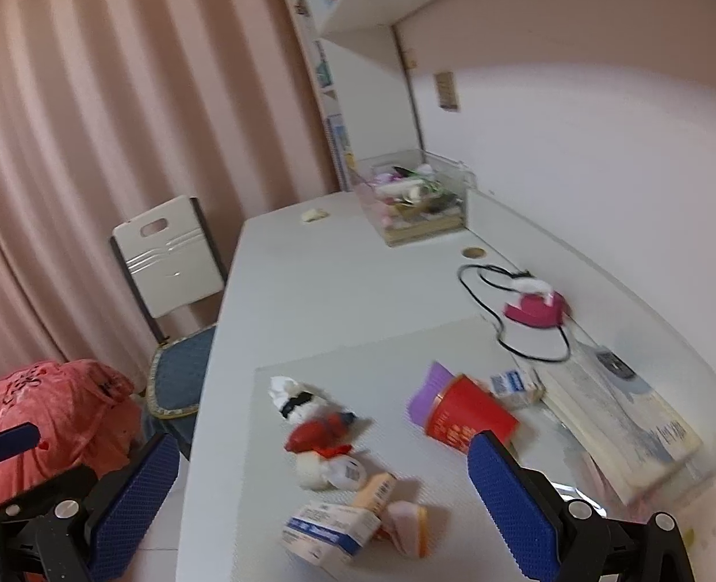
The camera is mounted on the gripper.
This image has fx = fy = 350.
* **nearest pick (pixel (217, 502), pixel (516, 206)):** Pixel (217, 502).
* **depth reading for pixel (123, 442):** 1144 millimeters.
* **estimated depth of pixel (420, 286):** 621 millimeters.
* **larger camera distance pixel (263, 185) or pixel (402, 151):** Pixel (263, 185).
